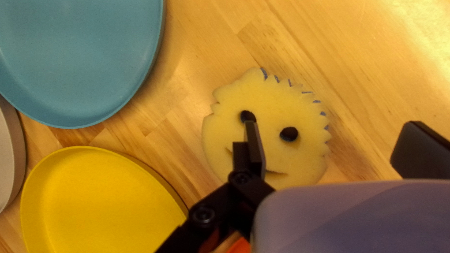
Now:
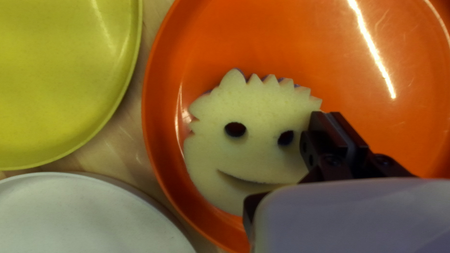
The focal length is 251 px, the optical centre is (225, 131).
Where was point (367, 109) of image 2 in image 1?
out of view
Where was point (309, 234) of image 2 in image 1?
on the gripper
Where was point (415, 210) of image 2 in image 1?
on the gripper
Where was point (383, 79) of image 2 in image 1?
out of view
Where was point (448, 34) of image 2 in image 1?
out of view
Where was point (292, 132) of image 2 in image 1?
moved
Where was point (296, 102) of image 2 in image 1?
moved
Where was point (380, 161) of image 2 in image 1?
on the gripper
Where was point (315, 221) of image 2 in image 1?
on the gripper
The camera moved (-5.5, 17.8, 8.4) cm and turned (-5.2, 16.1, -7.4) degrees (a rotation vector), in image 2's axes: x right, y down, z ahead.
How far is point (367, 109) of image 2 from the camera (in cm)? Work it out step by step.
Match in image 1: out of view, so can't triangulate
Depth ≈ 19.3 cm
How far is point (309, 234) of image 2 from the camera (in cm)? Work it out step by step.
Match in image 1: it moves with the camera, so can't triangulate
Depth ≈ 6.6 cm
